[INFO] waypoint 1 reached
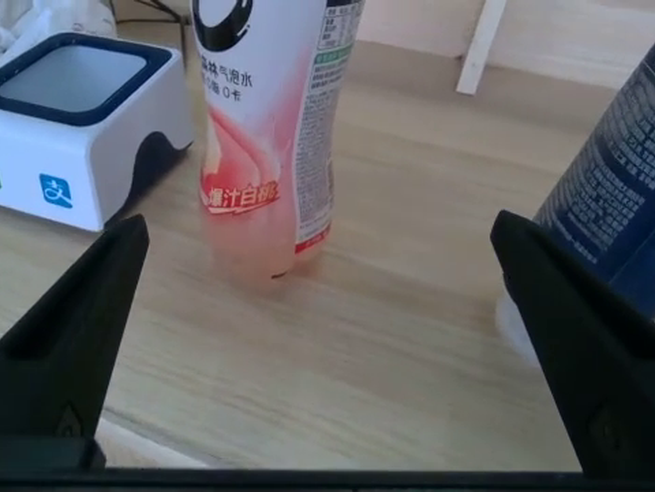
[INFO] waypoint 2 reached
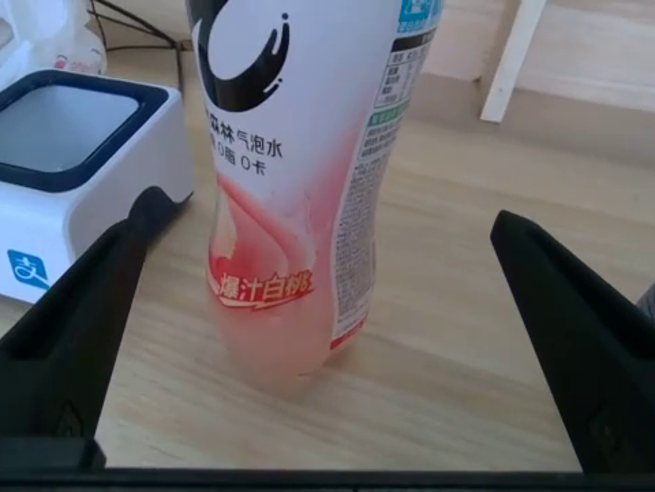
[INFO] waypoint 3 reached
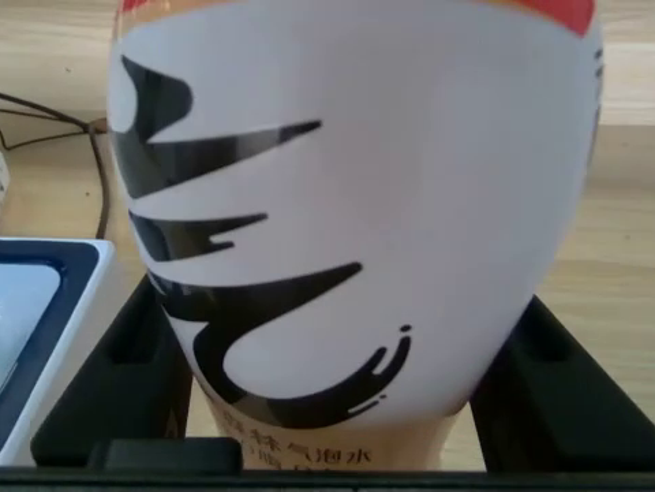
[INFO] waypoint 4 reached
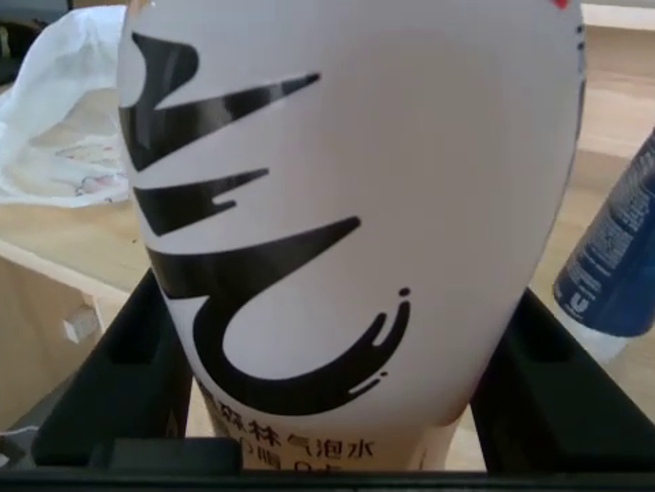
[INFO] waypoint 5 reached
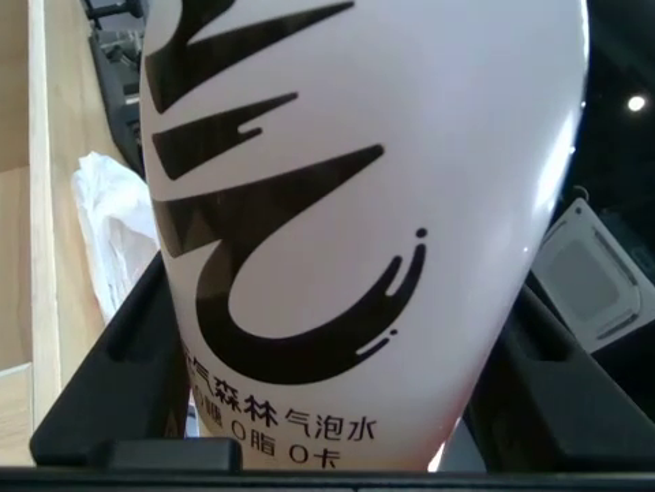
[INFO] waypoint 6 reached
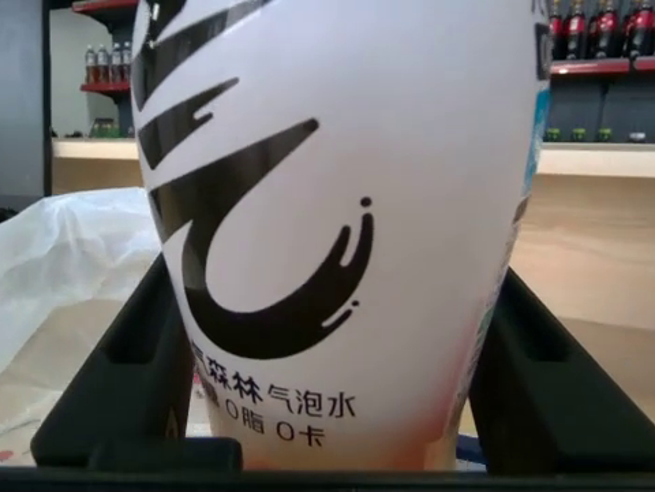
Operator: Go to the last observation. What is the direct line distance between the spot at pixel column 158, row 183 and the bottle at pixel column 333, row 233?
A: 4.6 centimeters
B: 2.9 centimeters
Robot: B
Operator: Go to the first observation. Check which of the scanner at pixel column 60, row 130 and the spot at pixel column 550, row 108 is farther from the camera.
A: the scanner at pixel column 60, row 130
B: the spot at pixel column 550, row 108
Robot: B
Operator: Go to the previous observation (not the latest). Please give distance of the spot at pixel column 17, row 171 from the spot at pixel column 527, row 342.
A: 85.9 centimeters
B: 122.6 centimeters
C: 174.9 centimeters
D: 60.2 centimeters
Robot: B
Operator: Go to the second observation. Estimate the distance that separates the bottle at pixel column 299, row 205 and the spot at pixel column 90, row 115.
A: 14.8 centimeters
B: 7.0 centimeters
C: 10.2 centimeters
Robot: A
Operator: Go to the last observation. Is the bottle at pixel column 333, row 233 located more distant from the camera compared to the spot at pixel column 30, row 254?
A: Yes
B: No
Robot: B
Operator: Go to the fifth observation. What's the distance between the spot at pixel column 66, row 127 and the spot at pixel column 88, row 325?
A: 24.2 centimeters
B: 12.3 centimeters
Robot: A
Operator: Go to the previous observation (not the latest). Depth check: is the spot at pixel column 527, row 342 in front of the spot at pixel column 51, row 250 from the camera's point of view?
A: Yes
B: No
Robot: A
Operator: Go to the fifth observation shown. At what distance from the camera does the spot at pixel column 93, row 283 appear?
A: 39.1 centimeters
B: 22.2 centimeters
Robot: A
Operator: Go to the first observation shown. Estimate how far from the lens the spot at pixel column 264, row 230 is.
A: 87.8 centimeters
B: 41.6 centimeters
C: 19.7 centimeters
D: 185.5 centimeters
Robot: C
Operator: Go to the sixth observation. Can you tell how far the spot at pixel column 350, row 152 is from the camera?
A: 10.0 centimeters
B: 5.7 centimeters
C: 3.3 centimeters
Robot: B
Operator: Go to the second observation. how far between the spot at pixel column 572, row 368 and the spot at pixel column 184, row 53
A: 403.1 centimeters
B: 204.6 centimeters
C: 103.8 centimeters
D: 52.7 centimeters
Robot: D
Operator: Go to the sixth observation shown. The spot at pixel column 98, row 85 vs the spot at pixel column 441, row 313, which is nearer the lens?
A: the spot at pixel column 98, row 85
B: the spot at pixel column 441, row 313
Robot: B
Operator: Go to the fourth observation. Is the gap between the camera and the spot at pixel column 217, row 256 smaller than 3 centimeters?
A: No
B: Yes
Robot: A
